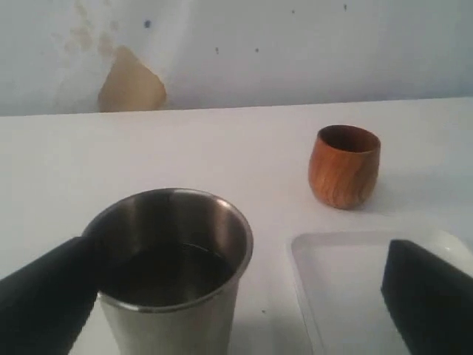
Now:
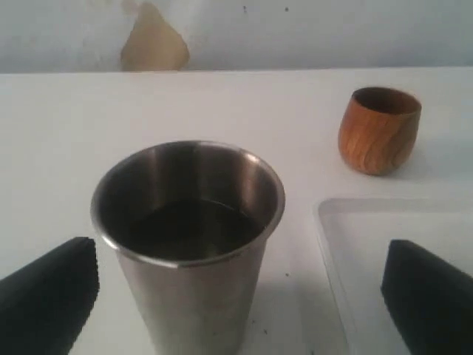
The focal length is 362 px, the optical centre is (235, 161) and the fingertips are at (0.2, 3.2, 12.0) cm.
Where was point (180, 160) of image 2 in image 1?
[158, 207]
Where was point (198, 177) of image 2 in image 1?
[175, 223]
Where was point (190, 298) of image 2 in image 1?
[170, 341]
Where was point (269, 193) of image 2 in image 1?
[239, 236]
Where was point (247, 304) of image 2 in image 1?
[225, 344]
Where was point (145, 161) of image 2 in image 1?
[125, 210]
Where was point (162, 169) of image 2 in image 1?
[141, 217]
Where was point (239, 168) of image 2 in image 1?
[212, 213]
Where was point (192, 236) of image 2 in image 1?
[172, 280]
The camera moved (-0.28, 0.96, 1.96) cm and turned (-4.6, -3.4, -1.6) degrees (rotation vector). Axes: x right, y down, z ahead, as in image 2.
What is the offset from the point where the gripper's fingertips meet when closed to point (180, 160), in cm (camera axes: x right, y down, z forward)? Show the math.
In image 1: (158, 207)
Lens distortion: small
Corrected for the turn = (158, 207) rotated by (4.6, 3.4, 1.6) degrees = (180, 176)
Shift in y = 176 - 160 = 16 px
Pixels from centre = 176 - 161 = 15 px
Depth = (focal length × move down - pixels from centre × move ahead) / shift = (362 × 0.96 - 15 × 1.96) / 16 = (347.52 - 29.4) / 16 = 318.12 / 16 = 19.9 cm
Right of the camera = (x - centre x) × depth / focal length = (180 - 235) × 19.9 / 362 = -3.0 cm
Down from the camera = (y - centre y) × depth / focal length = (160 - 161) × 19.9 / 362 = -0.1 cm
Offset = (right, down, depth) - fingertips = (-3.0, -0.1, 19.9) - (0.2, 3.2, 12.0) = (-3.2, -3.3, 7.9) cm
Would the fingertips close on that exact spot? no
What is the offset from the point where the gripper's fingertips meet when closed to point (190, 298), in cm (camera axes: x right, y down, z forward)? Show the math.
In image 1: (170, 341)
Lens distortion: small
Corrected for the turn = (170, 341) rotated by (4.6, 3.4, 1.6) degrees = (189, 303)
Shift in y = 303 - 298 = 5 px, too small to triangulate
Estimated depth ≈ 16.2 cm
Right of the camera = (x - centre x) × depth / focal length = (190 - 235) × 16.2 / 362 = -2.0 cm
Down from the camera = (y - centre y) × depth / focal length = (298 - 161) × 16.2 / 362 = 6.1 cm
Offset = (right, down, depth) - fingertips = (-2.0, 6.1, 16.2) - (0.2, 3.2, 12.0) = (-2.2, 2.9, 4.2) cm
Would the fingertips close on that exact spot? no
